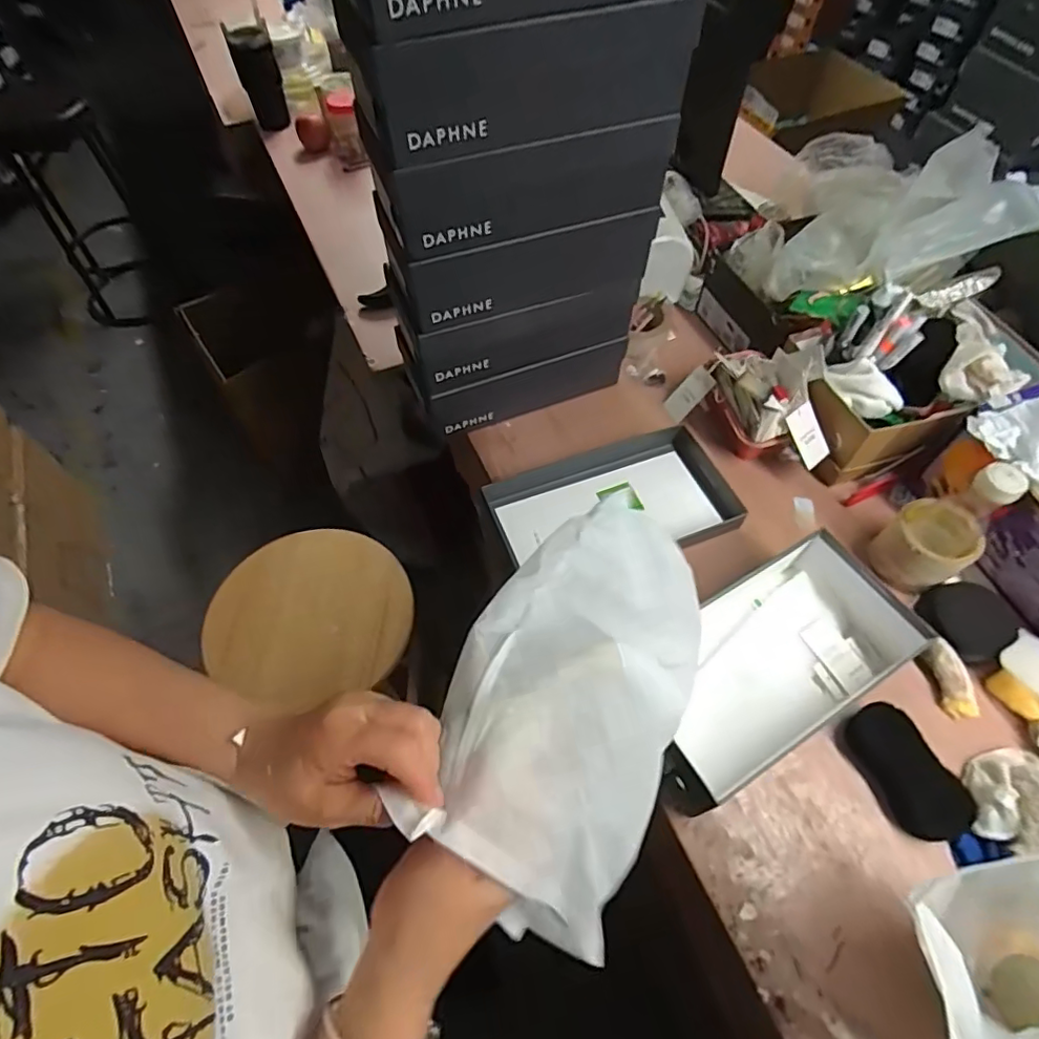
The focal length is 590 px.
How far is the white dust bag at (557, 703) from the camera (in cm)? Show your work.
Edge pixels: (644, 511), (506, 934)
True span ≈ 33.0 cm
Span in the image = √((644 - 506)² + (934 - 511)²) = 445 px
Distance = focal length × true span / span in the image = 590 × 33.0 / 445 = 43.8 cm
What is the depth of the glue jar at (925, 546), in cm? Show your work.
Edge pixels: (887, 584), (964, 507)
True span ≈ 12.8 cm
Span in the image = √((964 - 887)² + (584 - 507)²) = 109 px
Distance = focal length × true span / span in the image = 590 × 12.8 / 109 = 69.3 cm
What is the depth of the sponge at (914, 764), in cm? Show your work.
Edge pixels: (854, 713), (956, 840)
True span ≈ 16.4 cm
Span in the image = √((956 - 854)² + (840 - 713)²) = 163 px
Distance = focal length × true span / span in the image = 590 × 16.4 / 163 = 59.4 cm
